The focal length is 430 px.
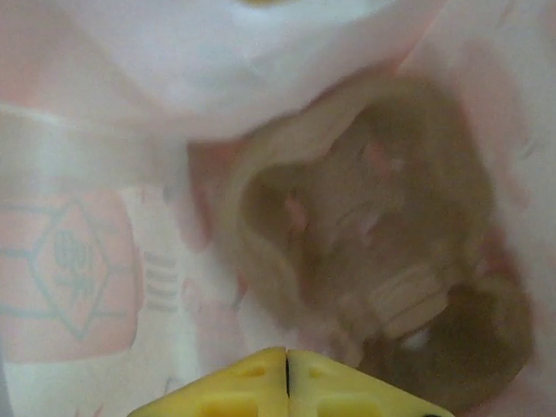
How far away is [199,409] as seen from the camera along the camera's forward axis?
6.9cm

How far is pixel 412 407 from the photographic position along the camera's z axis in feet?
0.214

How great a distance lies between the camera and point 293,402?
2.64 inches

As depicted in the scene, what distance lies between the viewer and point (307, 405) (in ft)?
0.219

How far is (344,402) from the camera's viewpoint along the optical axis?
0.227ft

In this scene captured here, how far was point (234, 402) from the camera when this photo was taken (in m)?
0.070
